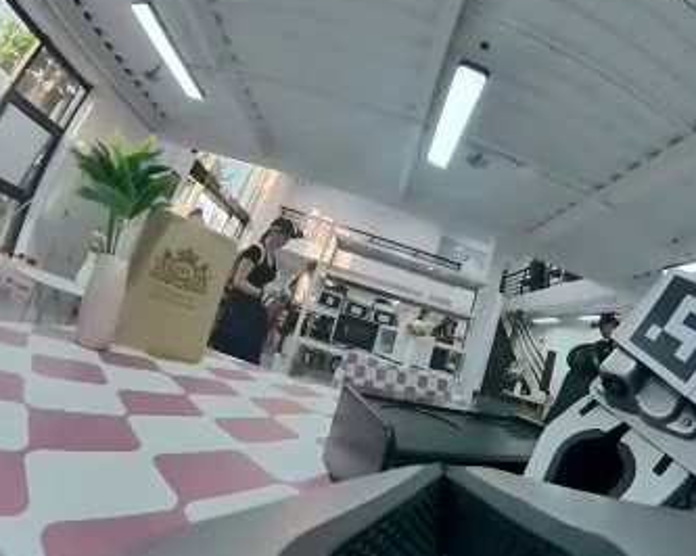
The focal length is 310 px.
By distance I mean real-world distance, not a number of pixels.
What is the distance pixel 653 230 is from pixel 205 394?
4.186m

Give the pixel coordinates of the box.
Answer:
[419,435]

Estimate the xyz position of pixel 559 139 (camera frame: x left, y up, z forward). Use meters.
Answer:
(-1.715, 1.256, 2.178)

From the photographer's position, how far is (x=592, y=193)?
2536mm

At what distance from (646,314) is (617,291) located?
4985 millimetres

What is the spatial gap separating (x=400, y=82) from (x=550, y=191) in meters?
1.929

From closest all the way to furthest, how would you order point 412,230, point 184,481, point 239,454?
1. point 184,481
2. point 239,454
3. point 412,230

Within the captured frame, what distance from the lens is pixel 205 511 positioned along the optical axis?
0.178m

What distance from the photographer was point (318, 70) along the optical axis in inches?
104.21

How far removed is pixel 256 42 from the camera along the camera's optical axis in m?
2.566

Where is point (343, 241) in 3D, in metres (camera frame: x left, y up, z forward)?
(0.058, 0.451, 3.988)

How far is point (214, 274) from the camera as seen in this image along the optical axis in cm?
56.7

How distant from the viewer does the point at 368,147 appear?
3540mm

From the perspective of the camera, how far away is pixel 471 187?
11.428 ft

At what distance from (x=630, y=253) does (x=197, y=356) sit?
4769 millimetres

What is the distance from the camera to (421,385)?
2.022m

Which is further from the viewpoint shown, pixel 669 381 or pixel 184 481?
pixel 184 481

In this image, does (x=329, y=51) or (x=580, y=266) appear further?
(x=580, y=266)
